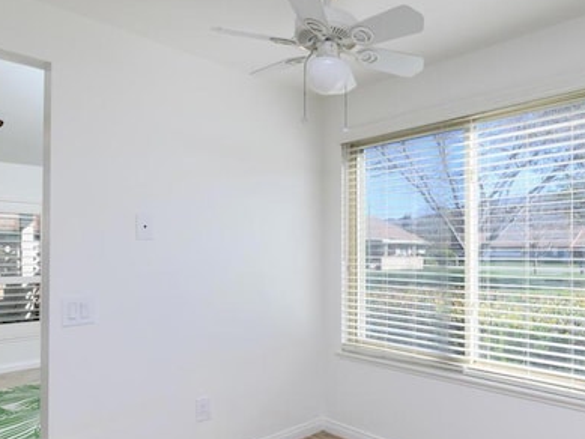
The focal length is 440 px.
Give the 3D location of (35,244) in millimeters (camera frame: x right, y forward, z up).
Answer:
(-3104, 6034, -338)

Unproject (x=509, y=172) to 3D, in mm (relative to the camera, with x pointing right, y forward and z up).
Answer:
(1149, 2202, 252)

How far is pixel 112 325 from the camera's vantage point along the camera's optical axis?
2.36m

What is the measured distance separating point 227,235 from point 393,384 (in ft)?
4.58

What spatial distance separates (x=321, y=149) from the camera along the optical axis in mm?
3292

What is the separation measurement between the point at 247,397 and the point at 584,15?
9.19ft

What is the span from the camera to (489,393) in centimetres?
217

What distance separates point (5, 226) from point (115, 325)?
14.0ft

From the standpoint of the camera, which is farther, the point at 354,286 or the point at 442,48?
the point at 354,286

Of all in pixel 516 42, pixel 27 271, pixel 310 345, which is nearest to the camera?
pixel 516 42

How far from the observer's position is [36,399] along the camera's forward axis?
4.49 m

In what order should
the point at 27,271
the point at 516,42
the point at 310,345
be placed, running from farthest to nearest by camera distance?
the point at 27,271 > the point at 310,345 > the point at 516,42

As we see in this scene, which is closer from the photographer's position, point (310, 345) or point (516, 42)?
point (516, 42)

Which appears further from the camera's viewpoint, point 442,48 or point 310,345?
point 310,345

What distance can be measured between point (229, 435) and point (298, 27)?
2317mm

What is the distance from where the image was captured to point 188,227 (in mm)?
2645

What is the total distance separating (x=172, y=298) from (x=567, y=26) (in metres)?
2.46

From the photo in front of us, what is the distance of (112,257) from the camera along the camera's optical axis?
2.38m

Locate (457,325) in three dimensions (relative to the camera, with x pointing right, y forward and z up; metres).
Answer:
(0.97, 2.41, -0.62)

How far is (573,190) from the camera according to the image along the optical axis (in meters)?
1.94

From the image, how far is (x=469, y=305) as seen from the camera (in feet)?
7.70

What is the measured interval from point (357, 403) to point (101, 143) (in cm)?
219

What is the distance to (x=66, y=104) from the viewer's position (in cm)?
231
